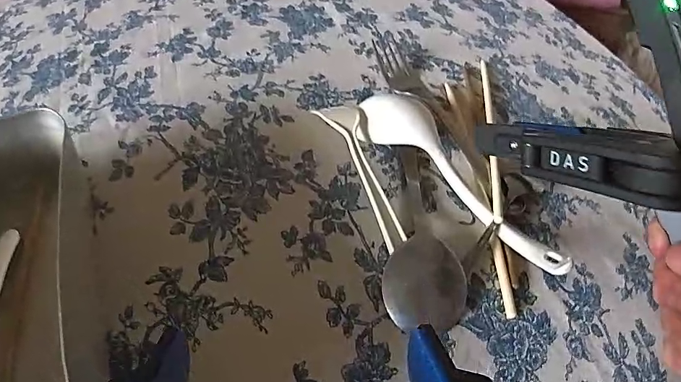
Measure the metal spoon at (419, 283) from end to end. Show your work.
Real size ≈ 4.8 cm
Endpoints: (392, 252), (456, 324)
Size in the image = √((456 − 392)² + (324 − 252)²) = 96 px
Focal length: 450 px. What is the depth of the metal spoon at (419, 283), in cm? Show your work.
Depth = focal length × real size / size in the image = 450 × 4.8 / 96 = 22.5 cm
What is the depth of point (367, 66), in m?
0.334
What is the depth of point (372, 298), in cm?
21.3
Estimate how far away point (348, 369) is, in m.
0.190
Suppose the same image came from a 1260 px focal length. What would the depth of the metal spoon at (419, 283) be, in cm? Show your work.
Depth = focal length × real size / size in the image = 1260 × 4.8 / 96 = 63.0 cm
